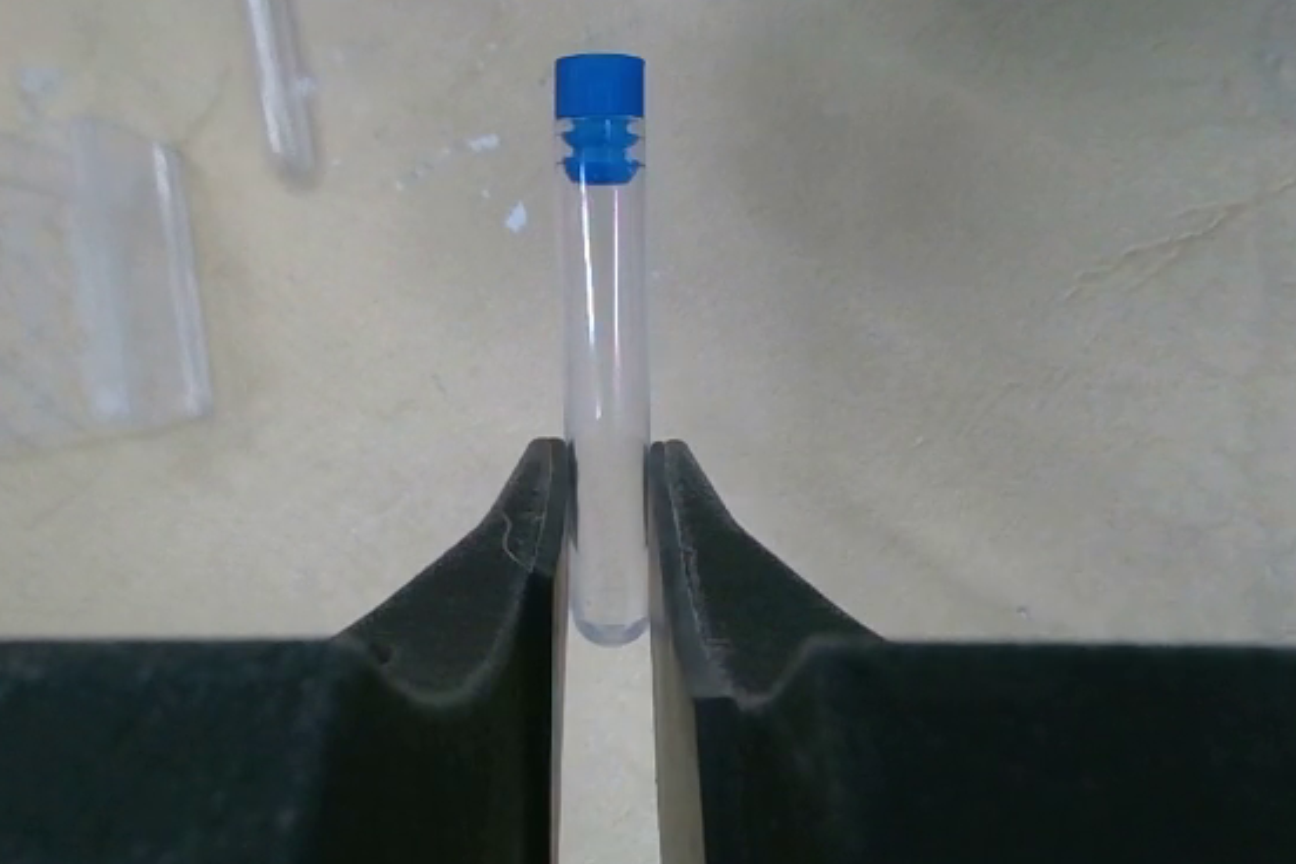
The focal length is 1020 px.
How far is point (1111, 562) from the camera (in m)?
0.228
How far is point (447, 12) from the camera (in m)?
0.266
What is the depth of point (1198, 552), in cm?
22.5
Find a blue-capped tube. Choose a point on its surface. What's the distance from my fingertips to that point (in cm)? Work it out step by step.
Where the fingertips would meet: pixel (611, 461), depth: about 15.0 cm
Blue-capped tube: pixel (599, 81), depth: about 13.8 cm
Ahead = object depth - fingertip depth = 13.8 - 15.0 = -1.2 cm
Right of the fingertips: about -0.1 cm
Down from the fingertips: about -5.3 cm
Distance = sqrt(ahead^2 + right^2 + down^2) = sqrt((-1.2)^2 + (-0.1)^2 + (-5.3)^2) = 5.4 cm
